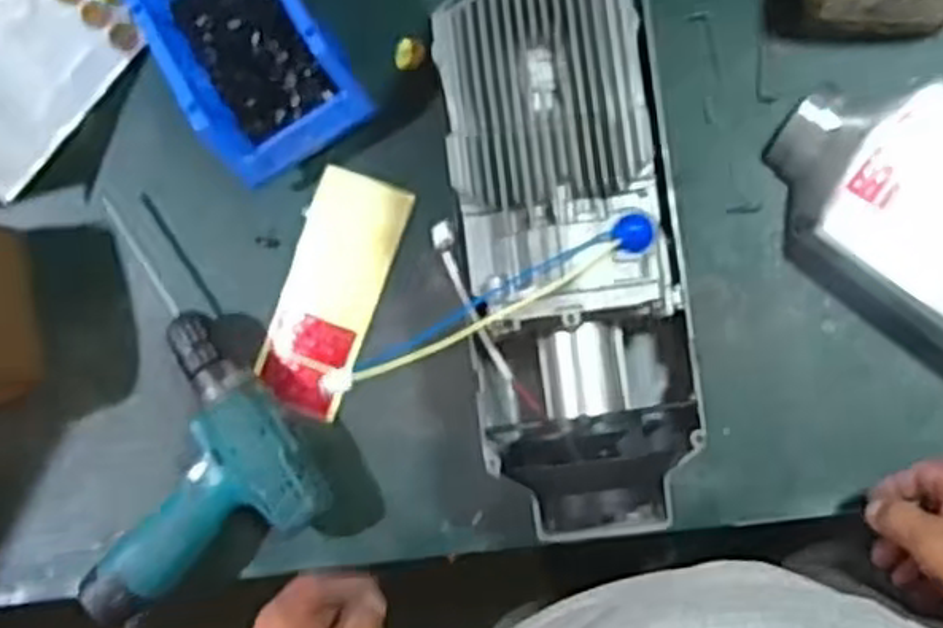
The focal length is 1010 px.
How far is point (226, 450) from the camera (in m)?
0.756
